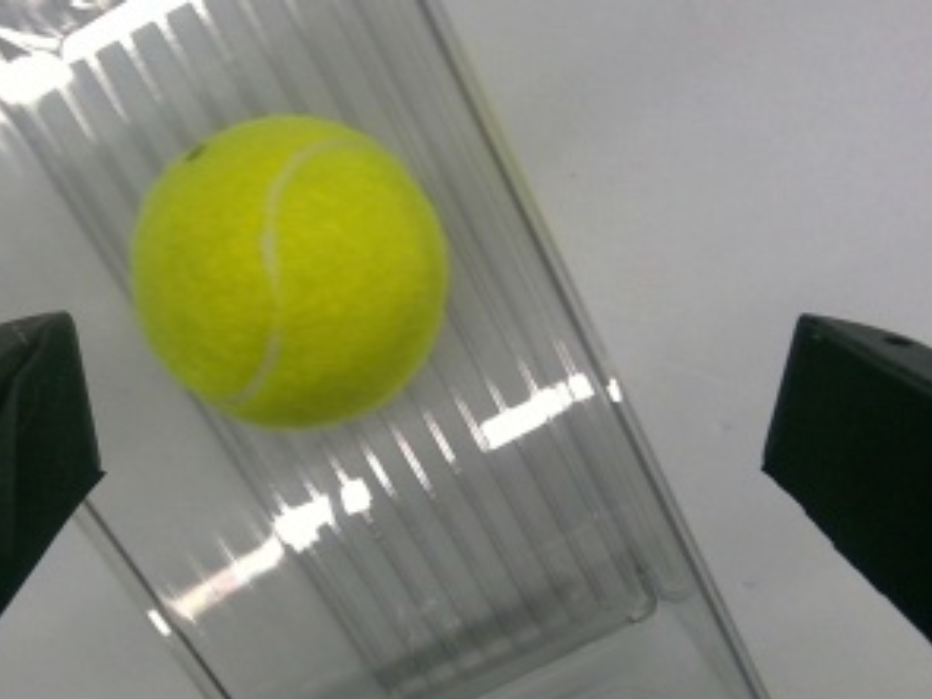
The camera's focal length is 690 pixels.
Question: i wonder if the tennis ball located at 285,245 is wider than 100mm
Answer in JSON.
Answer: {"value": false}

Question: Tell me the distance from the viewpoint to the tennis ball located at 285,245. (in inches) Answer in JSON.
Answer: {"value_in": 4.7}

